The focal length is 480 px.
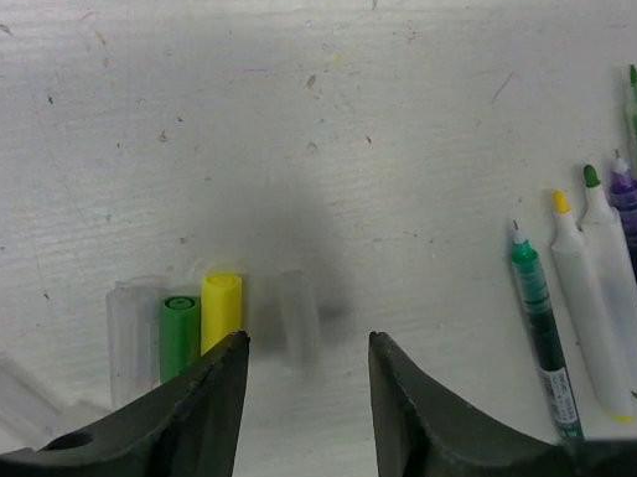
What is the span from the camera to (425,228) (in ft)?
0.518

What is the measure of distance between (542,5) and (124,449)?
152 mm

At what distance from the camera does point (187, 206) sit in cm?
14.5

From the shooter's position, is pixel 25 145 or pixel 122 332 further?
pixel 122 332

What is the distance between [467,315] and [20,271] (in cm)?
14.5

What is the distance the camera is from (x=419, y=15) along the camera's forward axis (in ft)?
0.446

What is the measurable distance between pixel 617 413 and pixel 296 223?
0.518 feet

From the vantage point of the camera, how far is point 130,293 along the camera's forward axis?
0.496ft

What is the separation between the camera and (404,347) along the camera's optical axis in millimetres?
172

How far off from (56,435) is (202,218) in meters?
0.093

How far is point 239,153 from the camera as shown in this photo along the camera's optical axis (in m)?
0.142

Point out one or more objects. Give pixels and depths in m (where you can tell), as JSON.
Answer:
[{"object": "clear caps", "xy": [129, 338]}, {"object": "yellow cap", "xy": [221, 311], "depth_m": 0.151}, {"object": "desk", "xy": [309, 84], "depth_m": 0.138}]

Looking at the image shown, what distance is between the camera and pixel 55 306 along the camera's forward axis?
149mm

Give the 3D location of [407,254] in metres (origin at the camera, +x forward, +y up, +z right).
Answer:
(0.160, -0.005, 0.030)

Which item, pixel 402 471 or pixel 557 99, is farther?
pixel 557 99

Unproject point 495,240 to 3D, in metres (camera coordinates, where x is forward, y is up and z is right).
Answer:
(0.163, -0.001, 0.061)

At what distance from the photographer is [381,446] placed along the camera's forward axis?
11.6 cm

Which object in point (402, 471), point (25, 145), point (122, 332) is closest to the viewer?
point (402, 471)
